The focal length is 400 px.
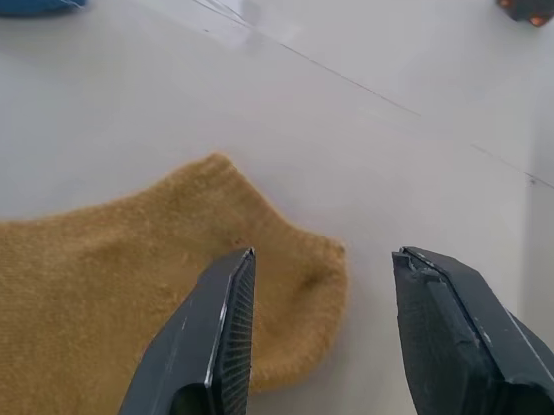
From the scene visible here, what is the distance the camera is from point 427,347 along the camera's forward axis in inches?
2.78

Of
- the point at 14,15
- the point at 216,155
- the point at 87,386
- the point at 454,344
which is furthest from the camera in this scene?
the point at 14,15

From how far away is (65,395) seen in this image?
0.112 meters

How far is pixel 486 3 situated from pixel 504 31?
5.0 centimetres

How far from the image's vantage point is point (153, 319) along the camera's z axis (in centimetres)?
12.2

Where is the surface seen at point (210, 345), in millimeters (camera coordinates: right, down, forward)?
(-11, 22, 62)

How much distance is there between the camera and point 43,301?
0.115 m

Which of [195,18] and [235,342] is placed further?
[195,18]

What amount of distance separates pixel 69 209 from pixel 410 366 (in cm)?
14.3

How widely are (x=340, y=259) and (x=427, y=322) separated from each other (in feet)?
0.254

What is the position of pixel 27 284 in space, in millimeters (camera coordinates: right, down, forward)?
(-74, 23, 117)

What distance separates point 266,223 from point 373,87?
0.536 ft

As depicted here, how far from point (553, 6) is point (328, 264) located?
385 millimetres

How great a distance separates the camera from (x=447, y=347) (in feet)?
0.206

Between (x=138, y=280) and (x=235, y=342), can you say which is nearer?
(x=235, y=342)

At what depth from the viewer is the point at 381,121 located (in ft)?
0.808

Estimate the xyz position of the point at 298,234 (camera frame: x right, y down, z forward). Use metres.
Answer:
(0.008, 0.010, 0.149)

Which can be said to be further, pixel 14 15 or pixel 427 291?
pixel 14 15

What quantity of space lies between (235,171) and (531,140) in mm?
239

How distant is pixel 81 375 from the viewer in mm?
116

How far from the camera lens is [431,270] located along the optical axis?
77mm

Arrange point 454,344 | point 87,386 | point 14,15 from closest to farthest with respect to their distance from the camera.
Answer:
point 454,344, point 87,386, point 14,15

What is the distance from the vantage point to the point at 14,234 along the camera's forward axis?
0.422ft
